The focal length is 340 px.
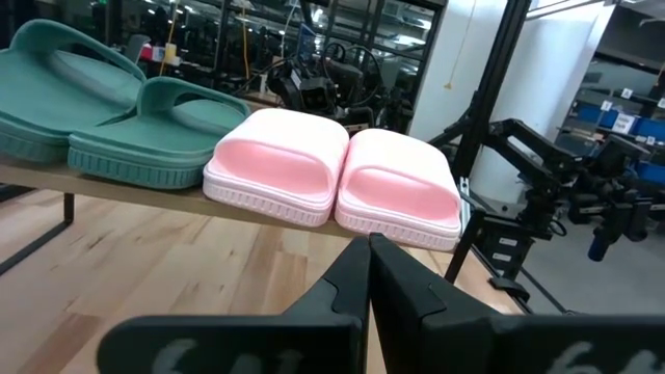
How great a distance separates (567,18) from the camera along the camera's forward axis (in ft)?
13.13

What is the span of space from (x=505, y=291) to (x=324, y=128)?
42.0 centimetres

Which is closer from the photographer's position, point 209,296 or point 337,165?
point 337,165

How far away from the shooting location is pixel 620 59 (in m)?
4.02

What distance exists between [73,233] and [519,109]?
5027 mm

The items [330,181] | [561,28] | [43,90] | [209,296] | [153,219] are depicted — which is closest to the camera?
[330,181]

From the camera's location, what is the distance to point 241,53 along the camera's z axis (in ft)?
14.38

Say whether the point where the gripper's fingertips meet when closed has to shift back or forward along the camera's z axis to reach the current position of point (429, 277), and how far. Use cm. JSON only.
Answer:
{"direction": "back", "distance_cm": 3.6}

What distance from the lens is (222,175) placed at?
0.23m

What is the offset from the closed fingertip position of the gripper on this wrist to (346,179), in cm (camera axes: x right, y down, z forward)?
(-0.3, -2.7, 12.8)

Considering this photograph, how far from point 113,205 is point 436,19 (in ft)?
17.95

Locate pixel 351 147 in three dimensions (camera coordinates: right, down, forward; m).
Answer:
(0.013, -0.036, 0.281)

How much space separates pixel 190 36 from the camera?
423.5 centimetres

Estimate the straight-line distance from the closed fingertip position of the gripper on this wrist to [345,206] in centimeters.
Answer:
12.0

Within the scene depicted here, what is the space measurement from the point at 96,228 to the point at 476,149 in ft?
2.42

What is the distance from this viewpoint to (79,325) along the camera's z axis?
0.942 ft

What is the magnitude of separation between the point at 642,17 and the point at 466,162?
16.123 feet

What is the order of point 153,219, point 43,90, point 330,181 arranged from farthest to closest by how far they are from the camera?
1. point 153,219
2. point 43,90
3. point 330,181

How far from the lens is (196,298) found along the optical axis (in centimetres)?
35.2

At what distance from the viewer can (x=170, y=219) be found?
19.31 inches

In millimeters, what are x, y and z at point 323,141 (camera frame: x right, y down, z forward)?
(-9, -37, 259)

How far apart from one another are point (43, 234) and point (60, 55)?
0.700 feet

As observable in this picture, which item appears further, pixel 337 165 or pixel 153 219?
pixel 153 219

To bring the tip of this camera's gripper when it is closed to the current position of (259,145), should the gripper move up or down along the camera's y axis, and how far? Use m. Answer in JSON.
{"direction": "up", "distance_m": 0.049}

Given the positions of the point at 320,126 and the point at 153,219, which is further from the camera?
the point at 153,219

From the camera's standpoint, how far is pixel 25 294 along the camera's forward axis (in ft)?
1.00

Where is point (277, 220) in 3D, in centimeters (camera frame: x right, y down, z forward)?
(-4.0, 2.1, 23.5)
